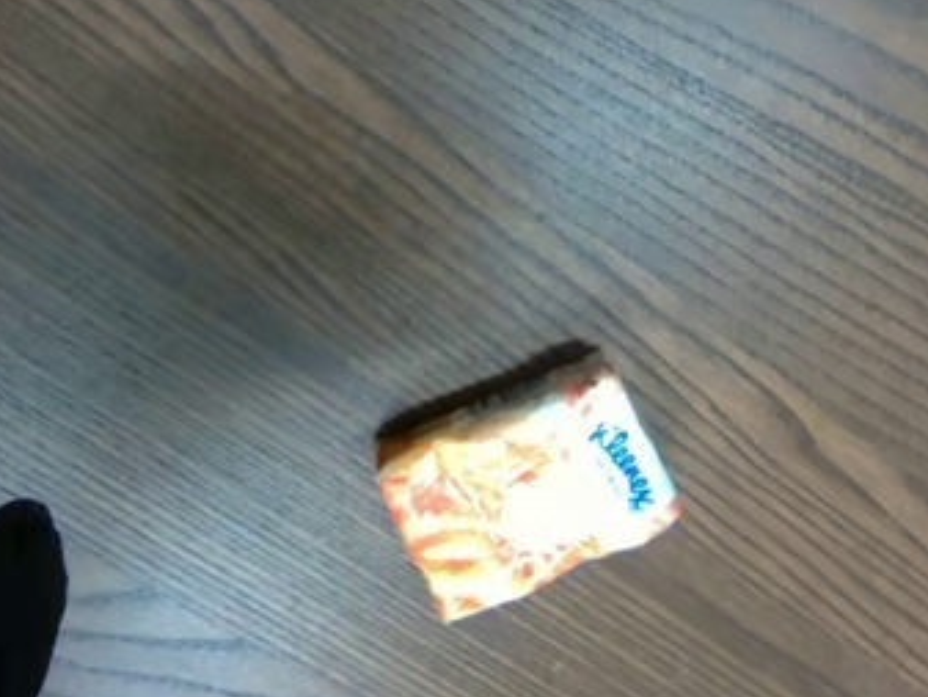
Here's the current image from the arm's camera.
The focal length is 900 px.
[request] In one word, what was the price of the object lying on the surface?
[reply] Unknown
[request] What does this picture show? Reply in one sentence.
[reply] It shows an orange and white Kleenex pack lying on a wood-grain surface, with a dark shape at the left edge.
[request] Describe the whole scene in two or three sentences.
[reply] A small Kleenex pack with an orange and white design and blue lettering lies on a grey-brown wood-grain surface. A dark, rounded shape pokes in at the left edge, and the rest of the surface is clear.
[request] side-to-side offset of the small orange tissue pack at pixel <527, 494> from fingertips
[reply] 0.003m to the right
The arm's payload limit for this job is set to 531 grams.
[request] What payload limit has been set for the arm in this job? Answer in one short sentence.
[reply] The payload limit is 531 grams.
